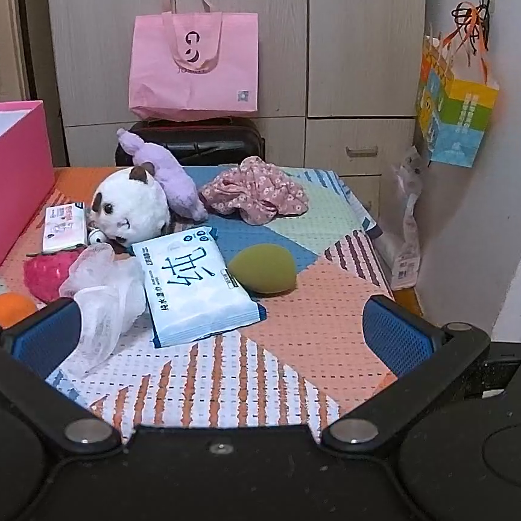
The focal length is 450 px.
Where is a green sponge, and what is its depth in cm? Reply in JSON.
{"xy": [263, 268], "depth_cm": 34.6}
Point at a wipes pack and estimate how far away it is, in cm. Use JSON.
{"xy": [196, 300], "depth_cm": 33.3}
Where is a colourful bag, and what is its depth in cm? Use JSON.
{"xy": [457, 82], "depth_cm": 77.2}
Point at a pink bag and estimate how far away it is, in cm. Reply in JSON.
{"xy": [192, 64], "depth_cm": 106.6}
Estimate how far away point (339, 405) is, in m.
0.26
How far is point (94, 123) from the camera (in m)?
1.25
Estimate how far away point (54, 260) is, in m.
0.34
